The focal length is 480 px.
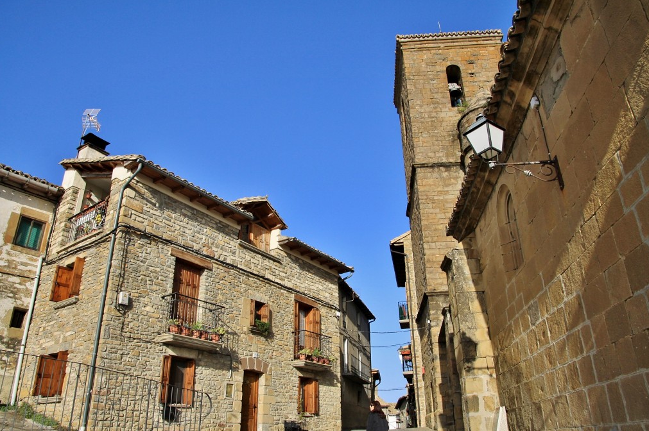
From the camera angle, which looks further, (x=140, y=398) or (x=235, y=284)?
(x=235, y=284)

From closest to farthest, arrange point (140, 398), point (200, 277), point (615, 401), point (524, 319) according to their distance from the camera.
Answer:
point (615, 401), point (524, 319), point (140, 398), point (200, 277)

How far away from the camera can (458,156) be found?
17465mm

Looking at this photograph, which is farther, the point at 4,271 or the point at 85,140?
the point at 85,140

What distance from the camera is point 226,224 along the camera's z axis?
48.9ft

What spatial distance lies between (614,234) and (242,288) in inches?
478

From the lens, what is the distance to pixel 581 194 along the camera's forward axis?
14.0 ft

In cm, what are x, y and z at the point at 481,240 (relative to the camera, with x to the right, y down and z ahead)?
(269, 43, 823)

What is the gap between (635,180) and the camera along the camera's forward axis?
3392mm

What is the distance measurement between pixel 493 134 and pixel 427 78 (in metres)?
14.7

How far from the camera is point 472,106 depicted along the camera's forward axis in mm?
14946

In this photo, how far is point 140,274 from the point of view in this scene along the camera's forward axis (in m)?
11.7

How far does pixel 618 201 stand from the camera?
3.63m

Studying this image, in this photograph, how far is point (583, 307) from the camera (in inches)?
172

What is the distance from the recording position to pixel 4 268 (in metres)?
12.2

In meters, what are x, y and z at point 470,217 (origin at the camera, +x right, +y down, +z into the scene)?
(2.53, 0.03, 8.29)

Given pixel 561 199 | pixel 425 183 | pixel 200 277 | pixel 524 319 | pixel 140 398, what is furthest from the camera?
pixel 425 183

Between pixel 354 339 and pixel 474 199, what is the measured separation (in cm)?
1598

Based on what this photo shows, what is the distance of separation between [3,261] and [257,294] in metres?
6.89

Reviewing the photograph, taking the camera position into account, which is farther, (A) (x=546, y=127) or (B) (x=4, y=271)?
(B) (x=4, y=271)

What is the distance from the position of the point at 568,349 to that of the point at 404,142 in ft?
59.3

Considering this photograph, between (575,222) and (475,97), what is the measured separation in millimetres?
12091

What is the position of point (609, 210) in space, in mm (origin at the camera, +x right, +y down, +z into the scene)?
(2245, -38, 3771)
